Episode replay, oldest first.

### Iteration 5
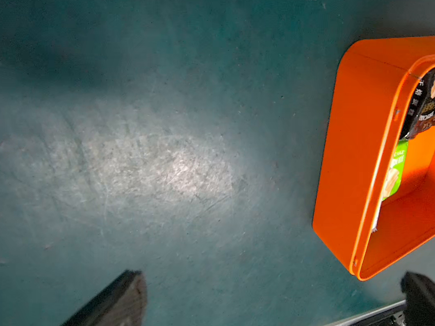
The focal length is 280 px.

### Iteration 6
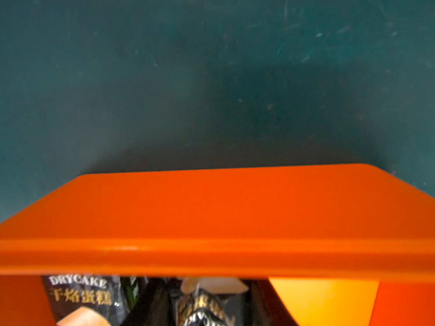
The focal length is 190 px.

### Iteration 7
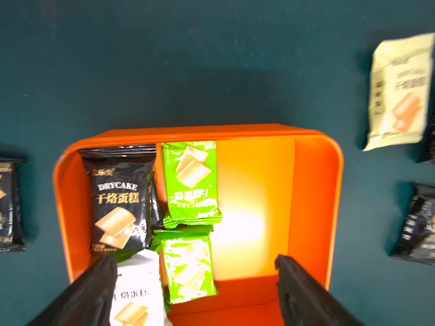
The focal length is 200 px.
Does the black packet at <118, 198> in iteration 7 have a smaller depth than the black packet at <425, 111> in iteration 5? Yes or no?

yes

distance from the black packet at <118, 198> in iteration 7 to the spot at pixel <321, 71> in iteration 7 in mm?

around 196 millimeters

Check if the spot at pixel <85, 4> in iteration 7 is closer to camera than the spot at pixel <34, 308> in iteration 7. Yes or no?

yes

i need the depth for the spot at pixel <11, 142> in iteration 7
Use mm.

around 147 millimeters

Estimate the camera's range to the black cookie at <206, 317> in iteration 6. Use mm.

around 72 millimeters

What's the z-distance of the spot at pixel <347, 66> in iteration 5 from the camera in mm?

around 171 millimeters

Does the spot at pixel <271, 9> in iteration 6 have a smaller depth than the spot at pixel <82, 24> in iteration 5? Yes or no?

yes

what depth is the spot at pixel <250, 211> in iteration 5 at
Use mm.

around 218 millimeters

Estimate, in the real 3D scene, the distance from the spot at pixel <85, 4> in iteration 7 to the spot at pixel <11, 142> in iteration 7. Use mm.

around 119 millimeters

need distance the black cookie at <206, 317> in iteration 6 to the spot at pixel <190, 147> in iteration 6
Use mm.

around 67 millimeters

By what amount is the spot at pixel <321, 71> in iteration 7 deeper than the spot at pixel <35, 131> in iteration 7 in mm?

around 35 millimeters

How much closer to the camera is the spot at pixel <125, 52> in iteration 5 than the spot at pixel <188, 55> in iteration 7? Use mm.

23 millimeters

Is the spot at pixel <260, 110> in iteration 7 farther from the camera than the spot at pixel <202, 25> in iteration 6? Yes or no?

yes

